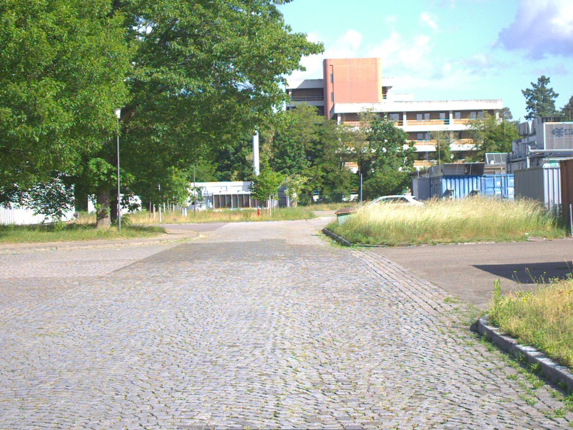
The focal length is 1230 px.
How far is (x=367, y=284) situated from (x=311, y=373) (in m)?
11.3

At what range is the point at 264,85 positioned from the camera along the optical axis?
180 ft

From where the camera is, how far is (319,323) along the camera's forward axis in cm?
1545

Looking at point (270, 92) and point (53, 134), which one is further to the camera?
point (270, 92)

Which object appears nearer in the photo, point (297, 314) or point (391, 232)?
point (297, 314)

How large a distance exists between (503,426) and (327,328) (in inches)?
253

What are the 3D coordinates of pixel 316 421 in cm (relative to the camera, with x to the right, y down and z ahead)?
(21, 141, 845)

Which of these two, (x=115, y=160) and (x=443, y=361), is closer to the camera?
(x=443, y=361)

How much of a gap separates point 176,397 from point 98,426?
122cm

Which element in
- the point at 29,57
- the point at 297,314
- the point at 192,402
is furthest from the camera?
the point at 29,57

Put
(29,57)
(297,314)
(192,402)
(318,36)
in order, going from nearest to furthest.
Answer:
1. (192,402)
2. (297,314)
3. (29,57)
4. (318,36)

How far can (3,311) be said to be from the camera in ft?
55.8

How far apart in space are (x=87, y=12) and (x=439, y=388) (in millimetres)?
32561

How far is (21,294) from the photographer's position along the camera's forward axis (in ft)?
66.8

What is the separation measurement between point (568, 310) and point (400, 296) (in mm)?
6413

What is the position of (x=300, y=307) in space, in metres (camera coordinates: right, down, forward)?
(0.19, 1.30, 17.26)

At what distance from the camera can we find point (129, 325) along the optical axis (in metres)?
14.9

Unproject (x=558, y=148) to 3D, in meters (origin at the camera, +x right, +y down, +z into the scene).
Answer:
(15.80, -3.86, 71.34)

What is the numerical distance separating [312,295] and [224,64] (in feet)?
109

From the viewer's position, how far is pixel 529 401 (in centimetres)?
952

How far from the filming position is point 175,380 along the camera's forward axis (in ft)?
34.4

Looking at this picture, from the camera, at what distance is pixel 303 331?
1419cm

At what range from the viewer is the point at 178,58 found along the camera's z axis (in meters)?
53.6
